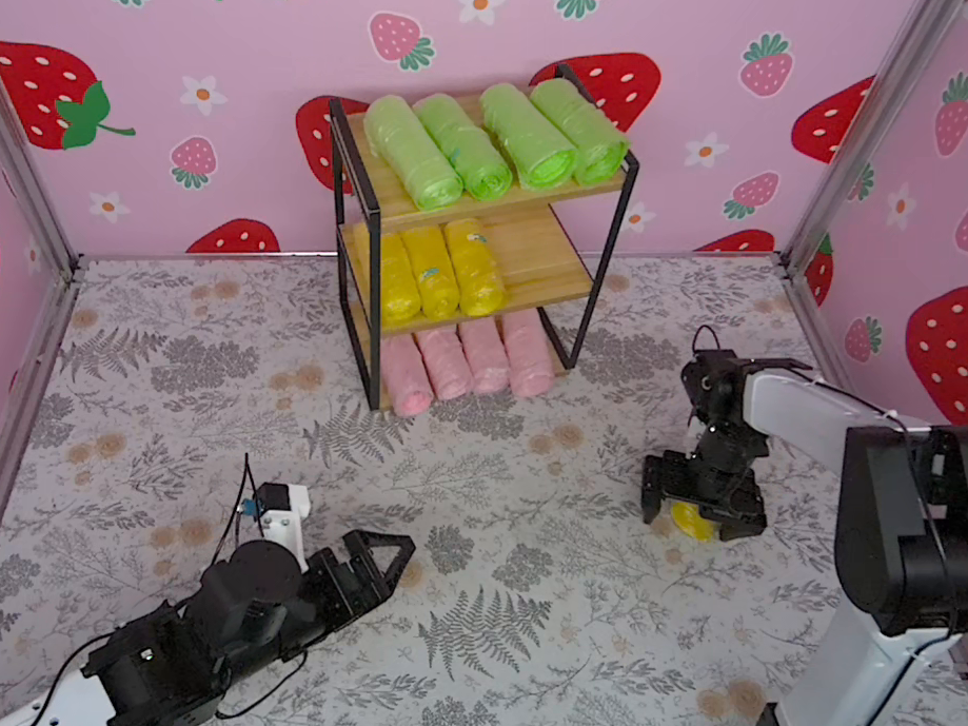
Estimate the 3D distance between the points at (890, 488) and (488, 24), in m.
0.706
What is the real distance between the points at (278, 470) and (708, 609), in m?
0.541
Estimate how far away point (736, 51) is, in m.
1.012
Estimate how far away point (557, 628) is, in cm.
86.8
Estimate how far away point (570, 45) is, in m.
0.992
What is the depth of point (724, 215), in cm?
121.3
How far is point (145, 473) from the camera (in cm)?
99.3
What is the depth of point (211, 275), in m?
1.214
